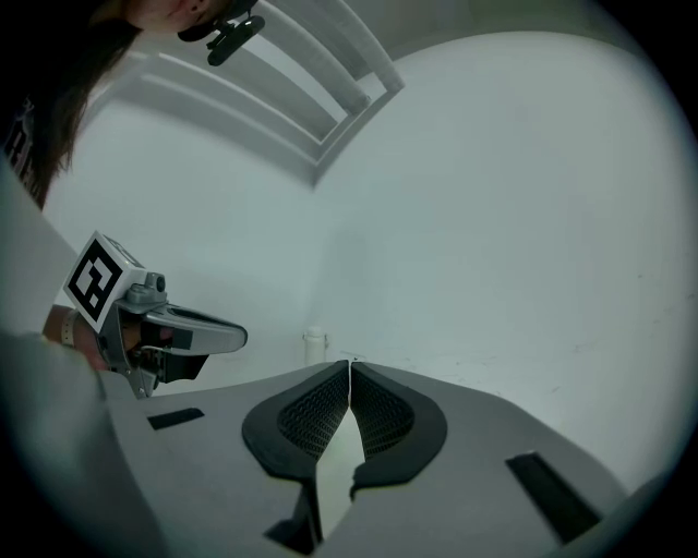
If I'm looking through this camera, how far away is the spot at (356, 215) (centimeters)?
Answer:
approx. 53.0 centimeters
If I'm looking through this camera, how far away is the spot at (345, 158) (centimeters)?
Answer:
approx. 62.3 centimeters
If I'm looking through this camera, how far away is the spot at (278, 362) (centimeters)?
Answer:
approx. 52.8 centimeters
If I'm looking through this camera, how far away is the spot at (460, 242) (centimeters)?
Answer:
approx. 32.3 centimeters
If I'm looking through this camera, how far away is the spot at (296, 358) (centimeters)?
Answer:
approx. 58.3 centimeters
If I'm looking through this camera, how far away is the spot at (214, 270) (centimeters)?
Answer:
approx. 40.2 centimeters
